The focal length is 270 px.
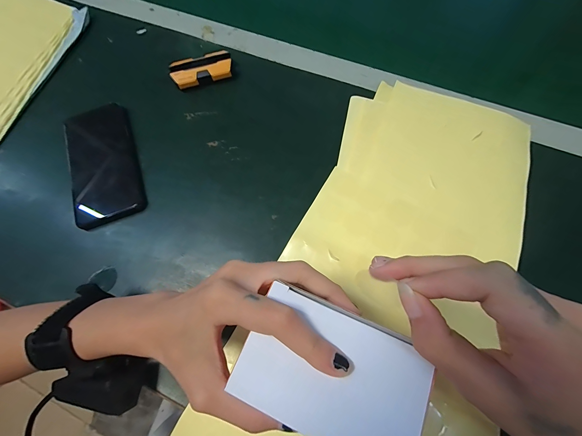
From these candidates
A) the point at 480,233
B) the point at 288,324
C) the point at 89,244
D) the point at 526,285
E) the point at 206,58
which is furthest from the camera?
the point at 206,58

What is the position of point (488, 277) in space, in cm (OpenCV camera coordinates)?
(8.2, 2.5, 11.0)

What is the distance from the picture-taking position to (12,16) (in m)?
0.388

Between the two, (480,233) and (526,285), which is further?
(480,233)

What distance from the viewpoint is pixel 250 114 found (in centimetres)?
34.2

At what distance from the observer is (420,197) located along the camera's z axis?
281mm

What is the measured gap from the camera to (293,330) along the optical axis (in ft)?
0.434

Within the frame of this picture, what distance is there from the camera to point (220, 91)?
353mm

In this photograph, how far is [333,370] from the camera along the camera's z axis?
132mm

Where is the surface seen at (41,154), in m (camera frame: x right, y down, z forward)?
(-0.304, -0.077, 0.324)

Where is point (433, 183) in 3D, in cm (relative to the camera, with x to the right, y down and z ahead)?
(15.3, -3.7, 28.6)

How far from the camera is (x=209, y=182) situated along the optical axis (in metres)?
0.307

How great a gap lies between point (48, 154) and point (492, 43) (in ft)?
3.162

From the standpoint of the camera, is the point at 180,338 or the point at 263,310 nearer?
the point at 263,310

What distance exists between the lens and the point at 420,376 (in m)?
0.137

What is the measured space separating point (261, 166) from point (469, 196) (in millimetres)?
228

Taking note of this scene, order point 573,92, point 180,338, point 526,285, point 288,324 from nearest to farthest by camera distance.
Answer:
point 526,285, point 288,324, point 180,338, point 573,92

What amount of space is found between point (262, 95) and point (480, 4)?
2.317ft

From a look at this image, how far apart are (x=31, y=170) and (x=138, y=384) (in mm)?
288

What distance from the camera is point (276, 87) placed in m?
0.353

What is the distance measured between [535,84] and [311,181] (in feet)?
2.495

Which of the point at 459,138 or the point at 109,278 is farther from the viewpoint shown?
the point at 459,138

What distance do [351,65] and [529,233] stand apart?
284mm
